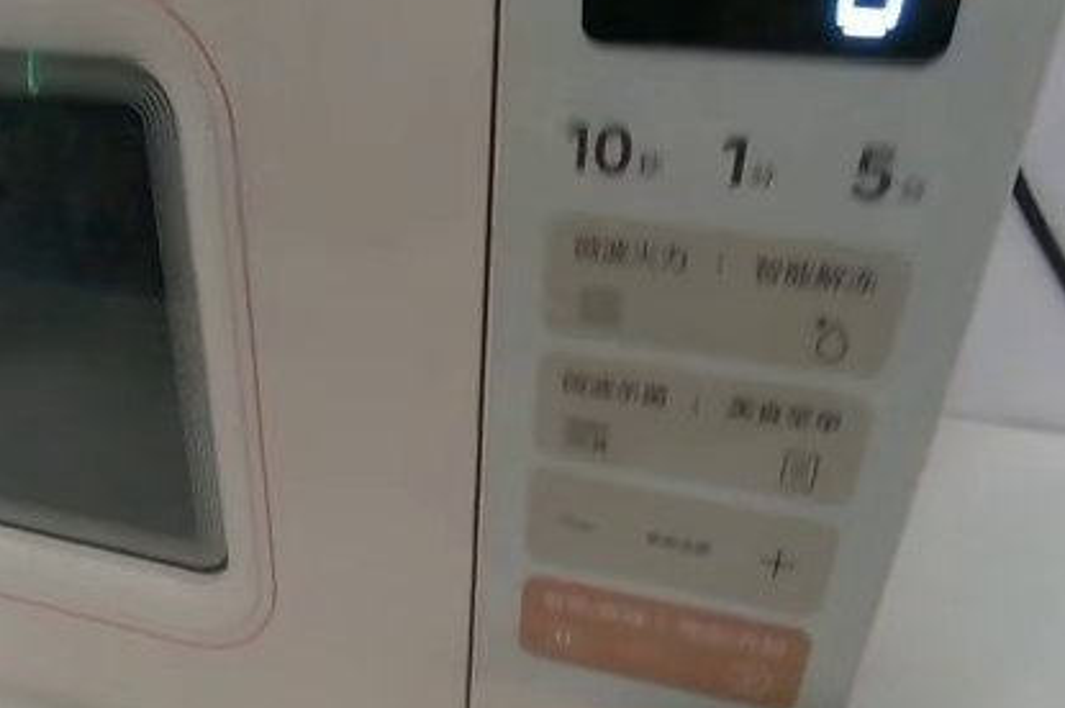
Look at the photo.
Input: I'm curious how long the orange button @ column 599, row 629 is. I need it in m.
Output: It measures roughly 0.059m.
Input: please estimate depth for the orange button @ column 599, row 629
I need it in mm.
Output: Somewhere near 217mm.
